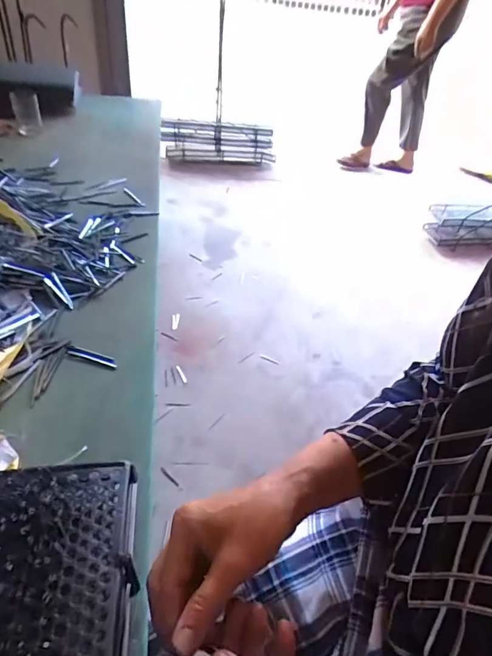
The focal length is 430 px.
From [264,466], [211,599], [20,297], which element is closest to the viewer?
[211,599]

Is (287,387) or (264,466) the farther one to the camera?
(287,387)

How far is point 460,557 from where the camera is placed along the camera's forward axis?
0.281 meters

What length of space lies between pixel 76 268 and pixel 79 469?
15.79 inches

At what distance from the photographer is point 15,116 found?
1129mm

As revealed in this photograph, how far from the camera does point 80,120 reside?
126.4 cm

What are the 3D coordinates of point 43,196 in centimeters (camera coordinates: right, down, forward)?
(-39.6, -25.7, 85.0)

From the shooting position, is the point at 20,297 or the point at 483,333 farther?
the point at 20,297

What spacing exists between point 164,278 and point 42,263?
0.956 metres

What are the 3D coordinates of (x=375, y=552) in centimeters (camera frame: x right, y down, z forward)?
(11.8, 20.6, 39.8)

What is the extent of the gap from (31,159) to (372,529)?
4.133 feet

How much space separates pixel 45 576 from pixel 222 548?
0.128 meters

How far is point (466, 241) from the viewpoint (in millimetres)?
2079

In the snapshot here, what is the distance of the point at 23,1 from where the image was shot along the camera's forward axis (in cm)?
150.8

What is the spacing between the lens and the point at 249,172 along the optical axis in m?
2.727

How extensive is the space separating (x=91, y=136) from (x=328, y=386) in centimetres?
104.7

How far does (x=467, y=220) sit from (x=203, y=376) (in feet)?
5.075

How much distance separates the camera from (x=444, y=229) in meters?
2.100

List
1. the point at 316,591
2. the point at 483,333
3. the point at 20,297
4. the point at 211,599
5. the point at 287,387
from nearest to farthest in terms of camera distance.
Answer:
the point at 211,599 → the point at 483,333 → the point at 316,591 → the point at 20,297 → the point at 287,387

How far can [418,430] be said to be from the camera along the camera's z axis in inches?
14.79

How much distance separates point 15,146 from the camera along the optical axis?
3.880ft

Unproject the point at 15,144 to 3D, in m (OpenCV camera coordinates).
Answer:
(-0.624, -0.497, 1.177)

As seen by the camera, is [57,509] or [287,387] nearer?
[57,509]
